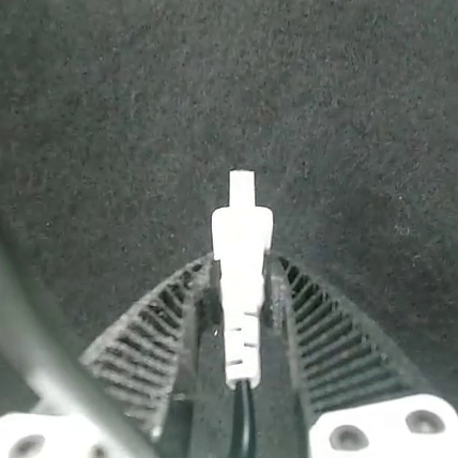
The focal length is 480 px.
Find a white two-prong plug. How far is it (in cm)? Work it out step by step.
Position in the image: (241, 232)
Opposite edges: (242, 170), (242, 380)
Apparent size = 380 - 170 = 210 px
Physical size: about 5.5 cm
Depth = focal length * physical size / apparent size = 480 * 5.5 / 210 = 12.6 cm
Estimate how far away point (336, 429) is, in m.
0.08
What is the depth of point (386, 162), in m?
0.19
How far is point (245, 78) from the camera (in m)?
0.19
